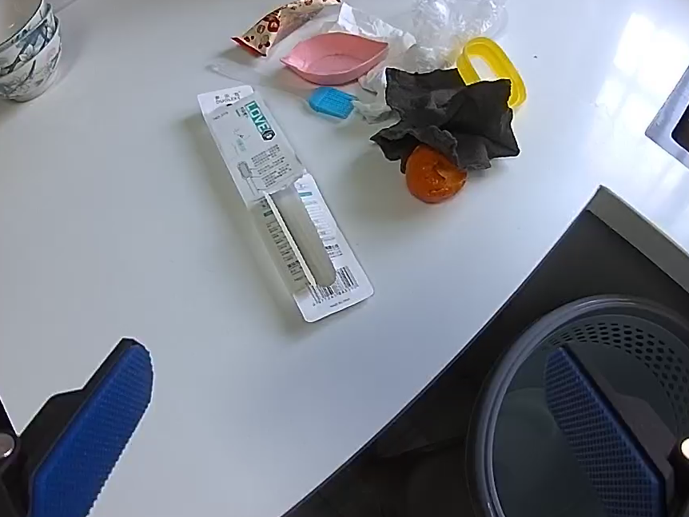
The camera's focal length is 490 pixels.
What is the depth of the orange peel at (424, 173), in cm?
37.1
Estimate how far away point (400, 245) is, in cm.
35.8
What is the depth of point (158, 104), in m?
0.451
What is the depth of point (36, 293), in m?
0.338
